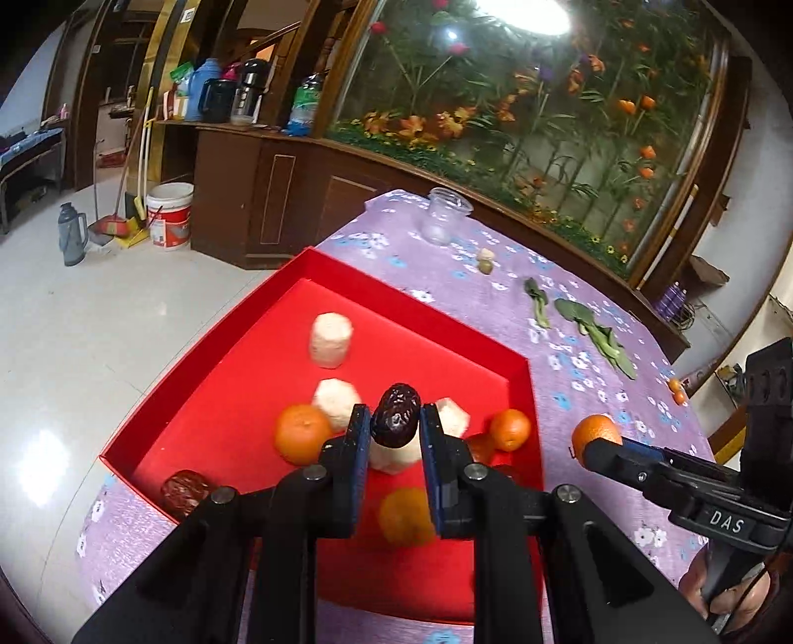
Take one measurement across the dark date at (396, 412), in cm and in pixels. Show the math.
Actual size ≈ 2.8 cm
Edges: (389, 448), (403, 383)
Apparent size = sqrt((403 - 389)^2 + (448 - 383)^2) = 66 px
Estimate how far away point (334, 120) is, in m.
1.172
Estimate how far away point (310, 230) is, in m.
1.466
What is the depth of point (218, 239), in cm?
138.1
